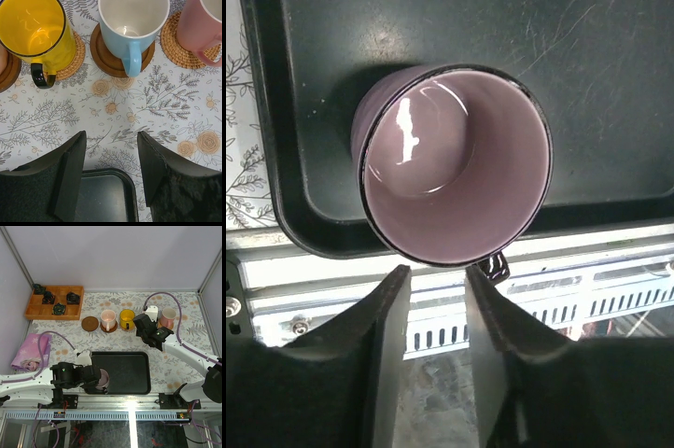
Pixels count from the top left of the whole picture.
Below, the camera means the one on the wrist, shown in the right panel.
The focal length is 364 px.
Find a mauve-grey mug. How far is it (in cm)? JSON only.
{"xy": [457, 178], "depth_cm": 24.1}
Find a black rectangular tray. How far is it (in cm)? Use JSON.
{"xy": [610, 112], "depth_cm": 26.6}
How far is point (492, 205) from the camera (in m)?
0.20
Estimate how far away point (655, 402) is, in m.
0.03
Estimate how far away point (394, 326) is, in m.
0.10
